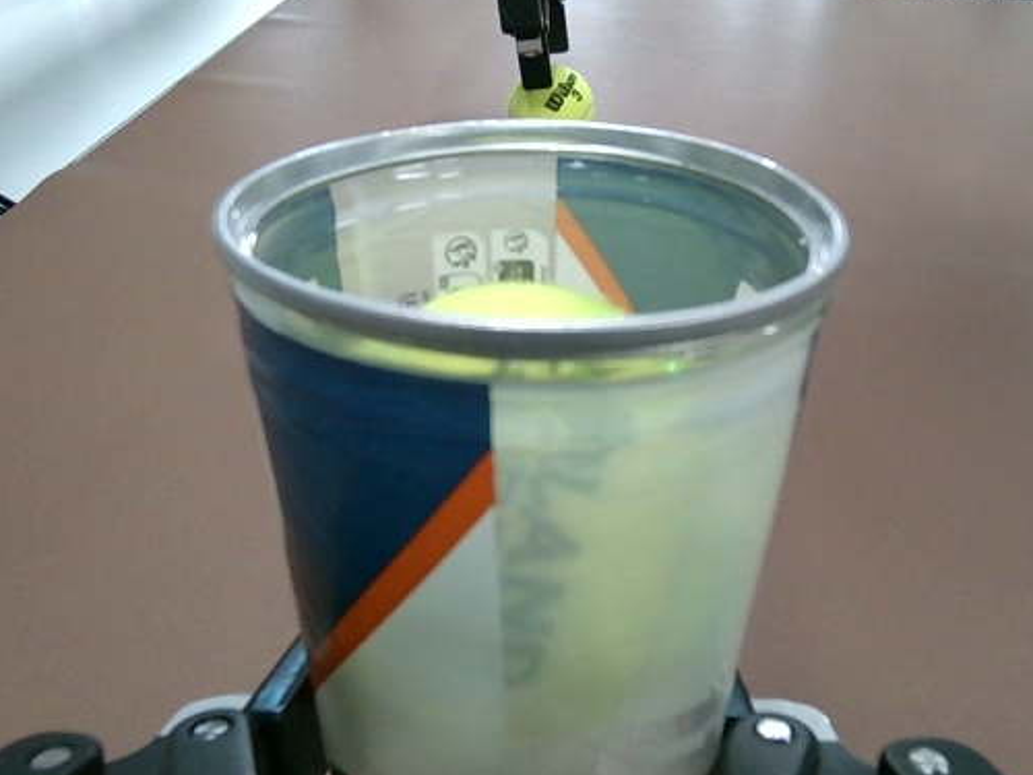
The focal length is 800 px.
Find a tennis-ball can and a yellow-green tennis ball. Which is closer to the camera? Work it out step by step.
Tennis-ball can: at (527, 501), depth ≈ 8.4 cm
Yellow-green tennis ball: at (569, 100), depth ≈ 60.2 cm
Depths: 8.4 < 60.2
Closer to the camera: tennis-ball can
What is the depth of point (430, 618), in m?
0.09
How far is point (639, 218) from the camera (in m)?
0.13
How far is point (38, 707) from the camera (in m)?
0.28
